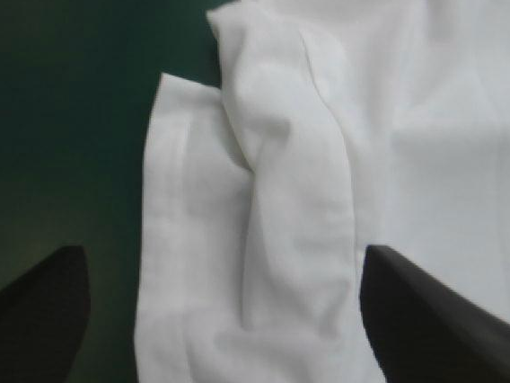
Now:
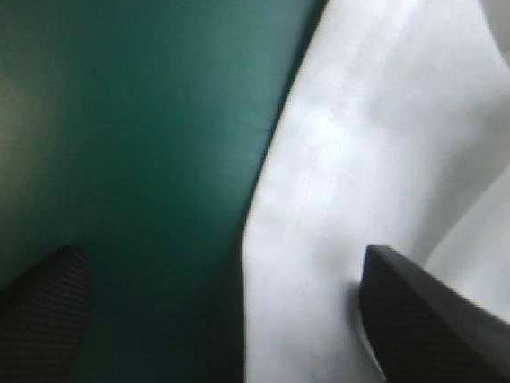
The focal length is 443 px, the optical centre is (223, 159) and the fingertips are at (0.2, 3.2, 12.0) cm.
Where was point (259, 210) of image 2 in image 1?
[142, 284]
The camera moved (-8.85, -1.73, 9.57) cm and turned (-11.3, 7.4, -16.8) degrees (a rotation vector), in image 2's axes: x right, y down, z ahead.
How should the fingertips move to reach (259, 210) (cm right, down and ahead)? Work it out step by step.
In image 1: (142, 284)
Lens distortion: small
With the camera's turn undone = (142, 284) rotated by (11.3, -7.4, 16.8) degrees = (64, 161)
Shift in x = 64 − 259 = -195 px
Pixels from centre = 64 − 223 = -159 px
Depth = (focal length × move right − pixels from centre × move ahead) ÷ shift = (443 × (-8.85) − (-159) × 9.57) ÷ (-195) = (-3920.55 − (-1521.63)) ÷ (-195) = -2398.92 ÷ (-195) = 12.3 cm
Right of the camera = (x − centre x) × depth ÷ focal length = (259 − 223) × 12.3 ÷ 443 = 1.0 cm
Down from the camera = (y − centre y) × depth ÷ focal length = (210 − 159) × 12.3 ÷ 443 = 1.4 cm
Offset = (right, down, depth) − fingertips = (1.0, 1.4, 12.3) − (0.2, 3.2, 12.0) = (0.8, -1.8, 0.3) cm
Between the fingers? maybe
